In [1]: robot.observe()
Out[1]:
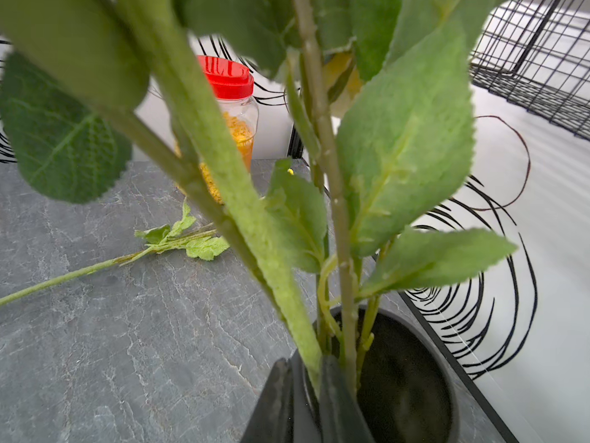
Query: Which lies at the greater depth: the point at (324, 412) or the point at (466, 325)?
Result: The point at (466, 325) is further away.
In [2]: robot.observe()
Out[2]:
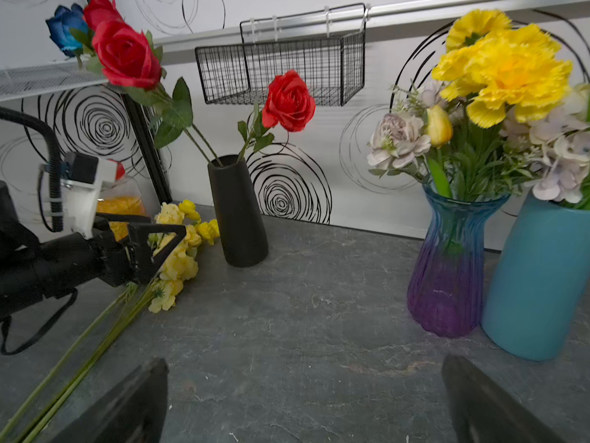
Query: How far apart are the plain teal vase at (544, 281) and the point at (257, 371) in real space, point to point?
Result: 388 millimetres or so.
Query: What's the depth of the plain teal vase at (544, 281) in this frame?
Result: Estimated at 325 millimetres.
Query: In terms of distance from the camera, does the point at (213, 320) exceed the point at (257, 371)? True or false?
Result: true
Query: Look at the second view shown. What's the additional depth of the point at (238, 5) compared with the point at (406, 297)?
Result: Around 92 millimetres, I think.
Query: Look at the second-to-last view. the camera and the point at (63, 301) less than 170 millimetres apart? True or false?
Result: false
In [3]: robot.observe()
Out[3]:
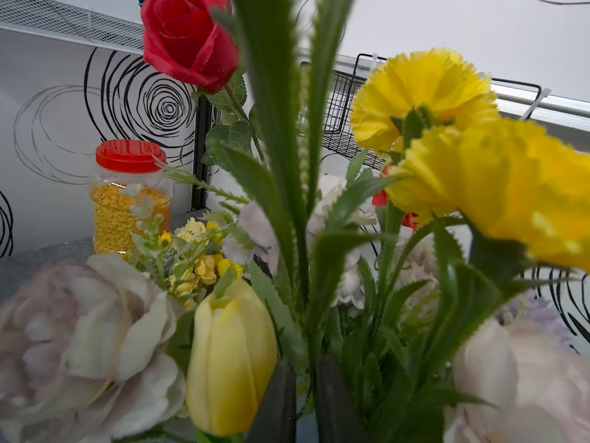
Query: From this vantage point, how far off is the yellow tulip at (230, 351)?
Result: Maybe 92 millimetres.
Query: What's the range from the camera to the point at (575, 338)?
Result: It's roughly 397 millimetres from the lens.
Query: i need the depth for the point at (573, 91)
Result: The camera is 334 millimetres from the point at (573, 91).
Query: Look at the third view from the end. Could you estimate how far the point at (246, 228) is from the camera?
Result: 68 millimetres, roughly.
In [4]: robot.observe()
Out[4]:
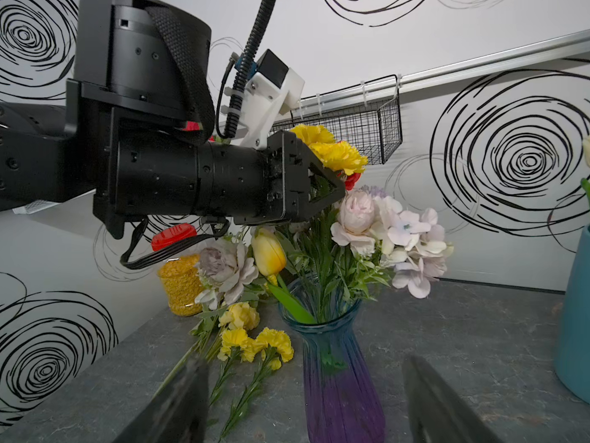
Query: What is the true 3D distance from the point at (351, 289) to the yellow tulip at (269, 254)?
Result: Best guess: 92 millimetres.
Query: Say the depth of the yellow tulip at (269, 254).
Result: That's 288 millimetres.
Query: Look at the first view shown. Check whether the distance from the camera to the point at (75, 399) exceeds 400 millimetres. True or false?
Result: false
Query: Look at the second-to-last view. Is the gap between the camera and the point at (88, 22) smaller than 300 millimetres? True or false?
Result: false
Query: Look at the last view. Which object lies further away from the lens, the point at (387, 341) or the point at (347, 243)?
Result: That's the point at (387, 341).
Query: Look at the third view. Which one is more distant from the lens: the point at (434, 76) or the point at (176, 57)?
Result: The point at (176, 57) is further away.
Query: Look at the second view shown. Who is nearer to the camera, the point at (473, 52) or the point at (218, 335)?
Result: The point at (473, 52), it seems.
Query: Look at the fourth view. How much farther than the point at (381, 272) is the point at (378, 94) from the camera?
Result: 298 millimetres.
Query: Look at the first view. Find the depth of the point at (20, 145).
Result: Somewhere near 65 millimetres.
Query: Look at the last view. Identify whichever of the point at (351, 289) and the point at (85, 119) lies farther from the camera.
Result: The point at (351, 289) is deeper.
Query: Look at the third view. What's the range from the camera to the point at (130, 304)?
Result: The point at (130, 304) sits about 96 millimetres away.
